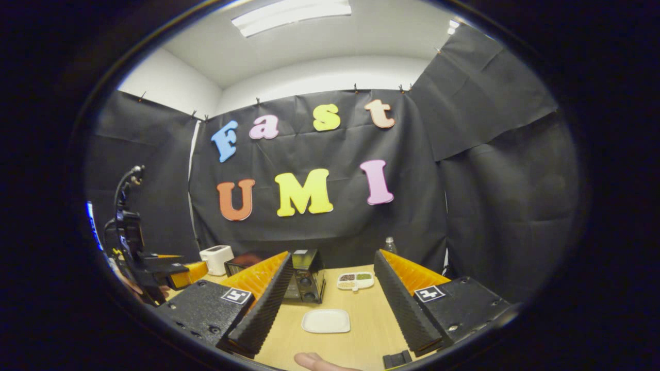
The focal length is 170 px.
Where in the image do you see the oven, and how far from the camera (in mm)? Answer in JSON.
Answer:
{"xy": [305, 281], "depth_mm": 452}

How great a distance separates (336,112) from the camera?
1100 millimetres

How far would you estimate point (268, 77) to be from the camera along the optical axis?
1416 mm

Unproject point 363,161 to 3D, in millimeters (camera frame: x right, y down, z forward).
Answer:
(205, -201, 1031)

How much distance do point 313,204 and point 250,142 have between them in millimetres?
699

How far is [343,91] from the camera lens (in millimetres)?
1121

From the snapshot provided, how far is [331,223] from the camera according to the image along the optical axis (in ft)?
3.17

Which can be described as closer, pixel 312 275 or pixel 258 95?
pixel 312 275

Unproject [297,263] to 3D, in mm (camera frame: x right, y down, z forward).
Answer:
(-116, 291, 506)

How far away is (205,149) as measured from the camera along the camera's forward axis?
1059 millimetres

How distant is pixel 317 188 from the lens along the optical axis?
3.347 feet

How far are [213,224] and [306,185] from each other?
2.583 feet

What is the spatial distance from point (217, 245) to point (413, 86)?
2.08 metres

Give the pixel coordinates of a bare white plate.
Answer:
(326, 320)

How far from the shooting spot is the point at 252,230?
975 mm

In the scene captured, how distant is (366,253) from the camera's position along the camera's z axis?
3.044 feet

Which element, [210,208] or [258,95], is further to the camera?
[258,95]

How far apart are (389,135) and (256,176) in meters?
0.96
